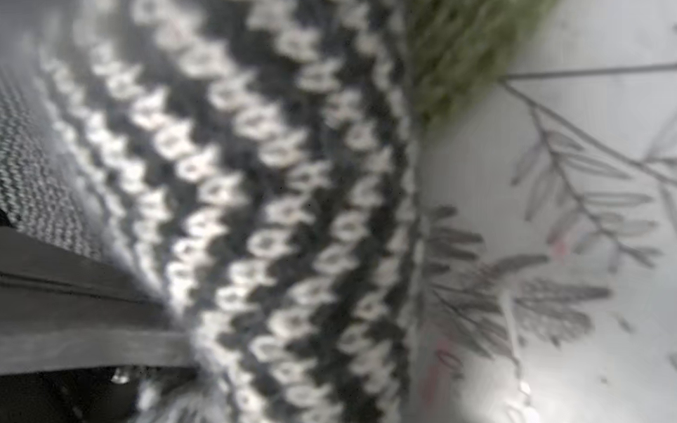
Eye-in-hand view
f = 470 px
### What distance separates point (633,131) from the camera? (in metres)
0.072

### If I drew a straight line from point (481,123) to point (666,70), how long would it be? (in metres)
0.028

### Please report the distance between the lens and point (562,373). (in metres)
0.082

